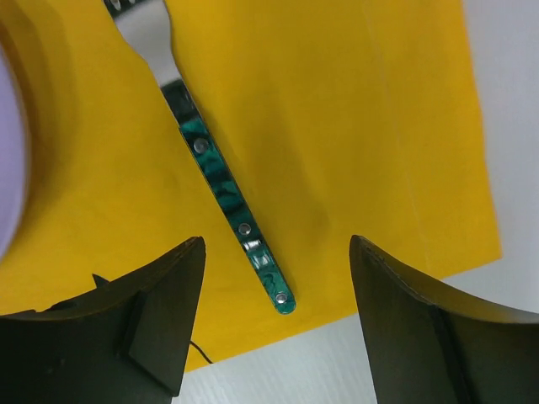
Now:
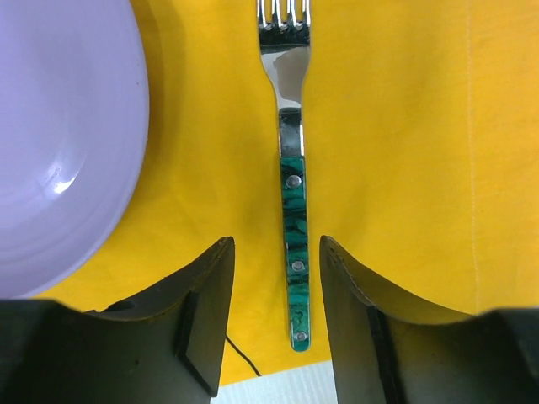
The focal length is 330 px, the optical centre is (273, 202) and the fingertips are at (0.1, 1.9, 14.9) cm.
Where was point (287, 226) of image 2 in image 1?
[216, 193]
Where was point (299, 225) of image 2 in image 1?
[227, 187]
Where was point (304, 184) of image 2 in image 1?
[213, 144]
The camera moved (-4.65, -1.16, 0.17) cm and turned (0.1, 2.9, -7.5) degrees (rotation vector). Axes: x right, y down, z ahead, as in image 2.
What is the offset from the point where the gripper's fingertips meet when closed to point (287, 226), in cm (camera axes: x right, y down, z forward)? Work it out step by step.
Match in image 1: (216, 193)
Lens distortion: small
Without the rotation = (216, 193) rotated by (-0.1, -2.9, 7.5) degrees = (200, 185)
Disparity in x = 200 − 287 = -87 px
Pixels from centre = 200 − 273 = -73 px
Depth = (focal length × move right − pixels from centre × move ahead) ÷ disparity = (330 × (-4.65) − (-73) × 0.17) ÷ (-87) = (-1534.5 − (-12.41)) ÷ (-87) = -1522.09 ÷ (-87) = 17.5 cm
Right of the camera = (x − centre x) × depth ÷ focal length = (287 − 273) × 17.5 ÷ 330 = 0.7 cm
Down from the camera = (y − centre y) × depth ÷ focal length = (226 − 202) × 17.5 ÷ 330 = 1.3 cm
Offset = (right, down, depth) − fingertips = (0.7, 1.3, 17.5) − (0.1, 1.9, 14.9) = (0.6, -0.6, 2.6) cm
Would the fingertips close on that exact spot? no
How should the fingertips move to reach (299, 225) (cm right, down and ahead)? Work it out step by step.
Match in image 1: (227, 187)
Lens distortion: small
Without the rotation = (227, 187) rotated by (-0.1, -2.9, 7.5) degrees = (212, 180)
Disparity in x = 212 − 299 = -87 px
Pixels from centre = 212 − 273 = -61 px
Depth = (focal length × move right − pixels from centre × move ahead) ÷ disparity = (330 × (-4.65) − (-61) × 0.17) ÷ (-87) = (-1534.5 − (-10.37)) ÷ (-87) = -1524.13 ÷ (-87) = 17.5 cm
Right of the camera = (x − centre x) × depth ÷ focal length = (299 − 273) × 17.5 ÷ 330 = 1.4 cm
Down from the camera = (y − centre y) × depth ÷ focal length = (225 − 202) × 17.5 ÷ 330 = 1.2 cm
Offset = (right, down, depth) − fingertips = (1.4, 1.2, 17.5) − (0.1, 1.9, 14.9) = (1.3, -0.7, 2.6) cm
Would the fingertips close on that exact spot? no
